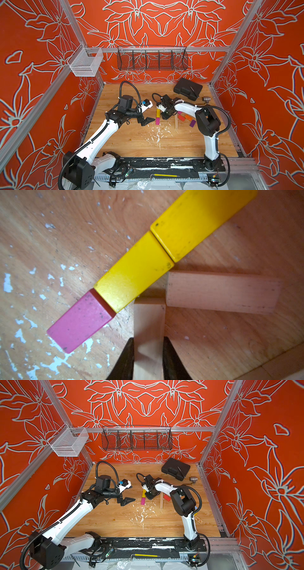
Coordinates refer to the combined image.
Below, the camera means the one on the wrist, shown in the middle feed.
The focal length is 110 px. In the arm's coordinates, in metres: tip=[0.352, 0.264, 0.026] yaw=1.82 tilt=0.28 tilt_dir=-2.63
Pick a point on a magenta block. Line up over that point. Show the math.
Magenta block: pixel (78, 323)
Spot straight below the gripper: (149, 343)
Gap right in the image: about -0.059 m
Gap up in the image: about 0.019 m
Image right, in the arm's axes = (cos(yaw), sin(yaw)) = (cos(1.82), sin(1.82)) = (-0.247, 0.969)
Image up, in the arm's axes = (-sin(yaw), cos(yaw)) = (-0.969, -0.247)
Move = gap right * image right + gap up * image up = -0.059 * (-0.247, 0.969) + 0.019 * (-0.969, -0.247) = (-0.004, -0.062) m
Target = tip + move = (0.352, 0.264) + (-0.004, -0.062) = (0.348, 0.202) m
Distance to move = sqrt((-0.004)^2 + (-0.062)^2) = 0.062 m
Already lined up (within 0.02 m)? 0.062 >= 0.02, so no
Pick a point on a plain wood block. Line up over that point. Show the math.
Plain wood block: pixel (149, 320)
Spot straight below the gripper: (149, 343)
Gap right in the image: about 0.000 m
Gap up in the image: about 0.025 m
Image right, in the arm's axes = (cos(yaw), sin(yaw)) = (cos(1.82), sin(1.82)) = (-0.247, 0.969)
Image up, in the arm's axes = (-sin(yaw), cos(yaw)) = (-0.969, -0.247)
Move = gap right * image right + gap up * image up = 0.000 * (-0.247, 0.969) + 0.025 * (-0.969, -0.247) = (-0.024, -0.006) m
Target = tip + move = (0.352, 0.264) + (-0.024, -0.006) = (0.328, 0.258) m
Distance to move = sqrt((-0.024)^2 + (-0.006)^2) = 0.025 m
Already lined up (within 0.02 m)? 0.025 >= 0.02, so no
